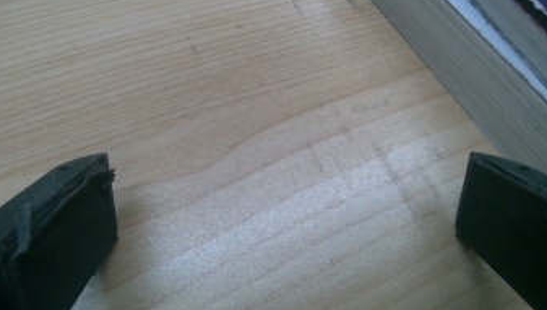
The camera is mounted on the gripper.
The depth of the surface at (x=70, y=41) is 4.8 in.
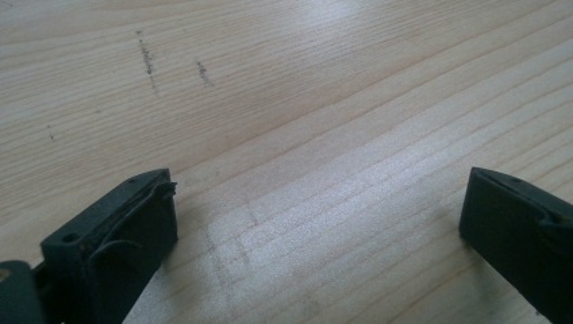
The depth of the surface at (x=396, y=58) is 5.2 in.
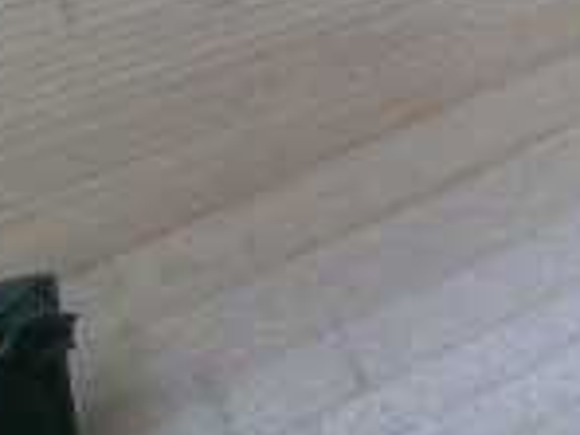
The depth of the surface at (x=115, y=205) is 4.6 in.
